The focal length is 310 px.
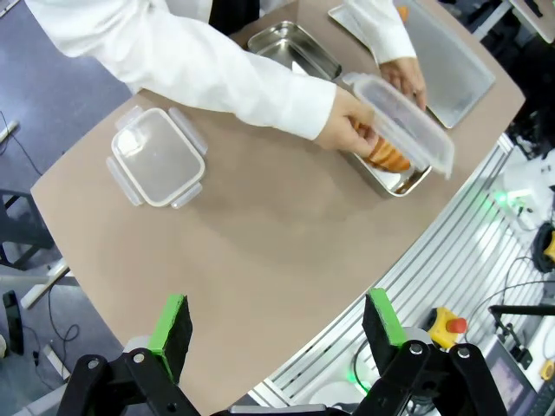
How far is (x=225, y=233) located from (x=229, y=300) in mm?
118

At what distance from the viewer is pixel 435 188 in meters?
0.60

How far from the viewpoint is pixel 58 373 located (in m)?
1.22

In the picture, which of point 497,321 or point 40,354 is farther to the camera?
point 40,354

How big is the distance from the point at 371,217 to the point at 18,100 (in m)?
2.20

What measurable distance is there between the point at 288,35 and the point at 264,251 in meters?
0.47

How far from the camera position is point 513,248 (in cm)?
75.1

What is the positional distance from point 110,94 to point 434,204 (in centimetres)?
169.3

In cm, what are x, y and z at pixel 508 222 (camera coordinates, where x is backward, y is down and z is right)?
(-76.0, 2.9, 69.0)

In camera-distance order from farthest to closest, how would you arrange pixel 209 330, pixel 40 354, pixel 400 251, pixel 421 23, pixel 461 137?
pixel 40 354, pixel 421 23, pixel 461 137, pixel 400 251, pixel 209 330

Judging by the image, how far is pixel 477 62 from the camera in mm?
687

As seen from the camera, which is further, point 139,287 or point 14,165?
point 14,165

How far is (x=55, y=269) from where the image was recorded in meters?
1.30

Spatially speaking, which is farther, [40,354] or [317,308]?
[40,354]

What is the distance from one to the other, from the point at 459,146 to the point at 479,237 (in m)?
0.29

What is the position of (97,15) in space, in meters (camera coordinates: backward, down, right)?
(-0.295, -0.250, -0.227)

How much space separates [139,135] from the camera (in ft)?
1.85

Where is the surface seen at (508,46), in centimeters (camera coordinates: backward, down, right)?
(-160.9, -121.7, 169.1)

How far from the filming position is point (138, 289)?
519 millimetres

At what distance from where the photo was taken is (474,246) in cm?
73.6

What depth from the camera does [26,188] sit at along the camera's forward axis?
137.7 cm

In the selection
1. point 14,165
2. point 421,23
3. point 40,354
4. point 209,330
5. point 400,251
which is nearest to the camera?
point 209,330

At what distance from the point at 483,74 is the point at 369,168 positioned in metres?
0.53
